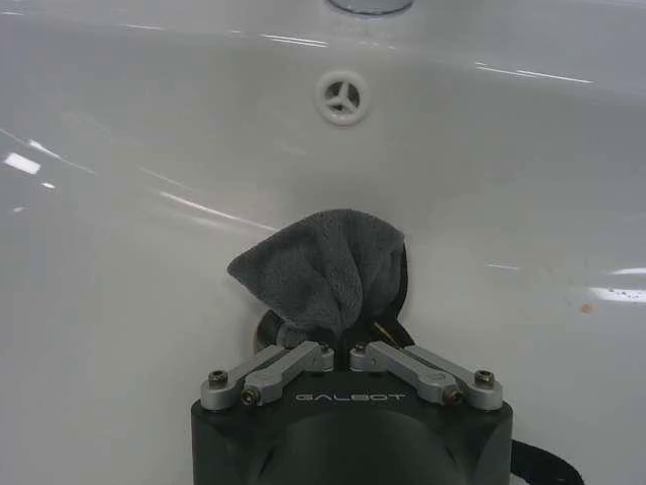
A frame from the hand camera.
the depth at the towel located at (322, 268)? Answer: 7.2 in
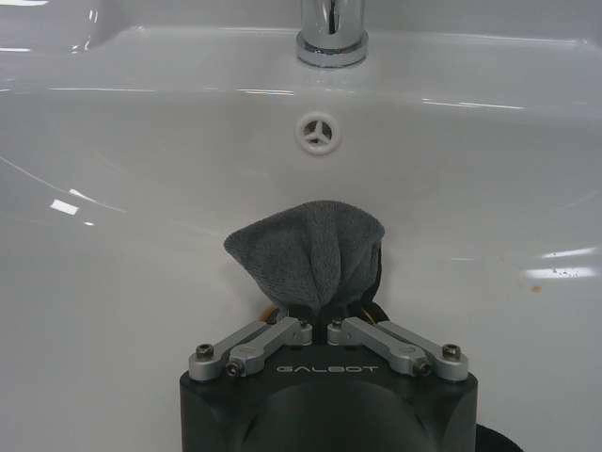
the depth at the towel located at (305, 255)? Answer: 7.1 in
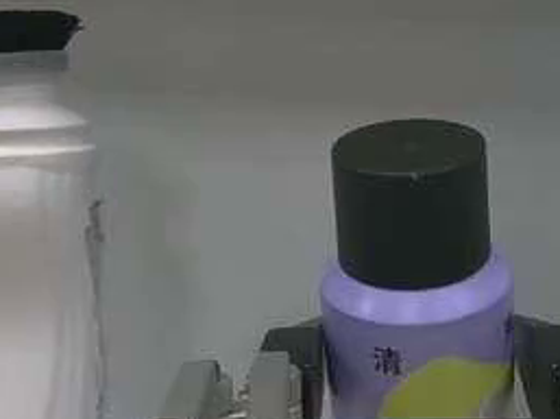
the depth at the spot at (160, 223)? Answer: 10.7 in
